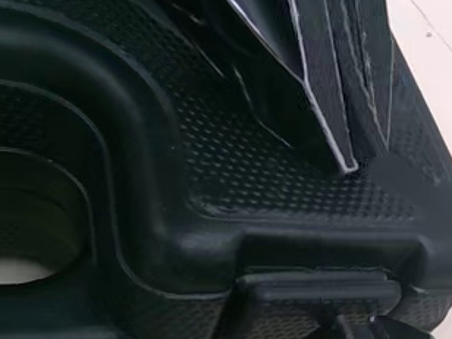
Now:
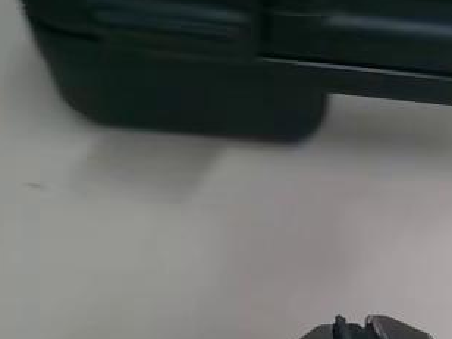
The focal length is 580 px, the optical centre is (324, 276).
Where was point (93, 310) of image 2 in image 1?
out of view
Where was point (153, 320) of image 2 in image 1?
out of view
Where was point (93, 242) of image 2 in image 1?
out of view
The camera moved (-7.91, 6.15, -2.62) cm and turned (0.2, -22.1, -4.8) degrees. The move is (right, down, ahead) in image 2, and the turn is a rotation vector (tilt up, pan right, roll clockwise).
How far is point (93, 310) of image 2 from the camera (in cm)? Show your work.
Match in image 1: out of view, so can't triangulate
Depth ≈ 11.3 cm
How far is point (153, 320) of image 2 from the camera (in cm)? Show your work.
Match in image 1: out of view, so can't triangulate
Depth ≈ 11.3 cm
